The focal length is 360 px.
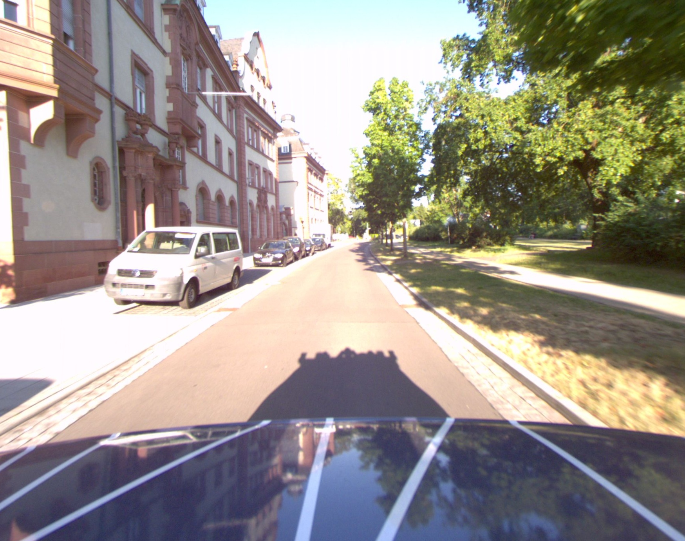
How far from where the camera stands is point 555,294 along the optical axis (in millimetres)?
11999

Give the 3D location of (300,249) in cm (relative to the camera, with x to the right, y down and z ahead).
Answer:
(-292, -146, 2414)

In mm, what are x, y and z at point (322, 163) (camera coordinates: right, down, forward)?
(-4370, -21993, 71526)

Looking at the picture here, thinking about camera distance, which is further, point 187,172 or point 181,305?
point 187,172

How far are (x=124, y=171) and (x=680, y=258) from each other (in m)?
17.2

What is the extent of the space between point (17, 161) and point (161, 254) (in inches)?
158

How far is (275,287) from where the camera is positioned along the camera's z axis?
1260cm

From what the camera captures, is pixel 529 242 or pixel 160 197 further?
pixel 529 242

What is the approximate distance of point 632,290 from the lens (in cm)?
1136

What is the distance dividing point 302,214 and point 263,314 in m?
51.5

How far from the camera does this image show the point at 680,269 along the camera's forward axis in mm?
8754

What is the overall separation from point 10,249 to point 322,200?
2561 inches

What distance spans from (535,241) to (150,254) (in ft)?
218

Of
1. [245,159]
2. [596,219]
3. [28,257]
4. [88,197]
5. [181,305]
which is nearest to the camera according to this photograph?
[181,305]

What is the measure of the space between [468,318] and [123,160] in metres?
13.2

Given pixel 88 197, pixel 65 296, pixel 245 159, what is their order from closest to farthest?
1. pixel 65 296
2. pixel 88 197
3. pixel 245 159

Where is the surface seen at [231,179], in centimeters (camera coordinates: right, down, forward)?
(-961, -783, 2961)

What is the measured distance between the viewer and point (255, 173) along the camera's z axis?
35.8 metres

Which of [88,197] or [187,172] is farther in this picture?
[187,172]

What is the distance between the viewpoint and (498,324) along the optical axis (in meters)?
8.84

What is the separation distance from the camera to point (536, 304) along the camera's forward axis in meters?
10.5

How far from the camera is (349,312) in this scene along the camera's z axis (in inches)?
442

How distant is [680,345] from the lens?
6541mm
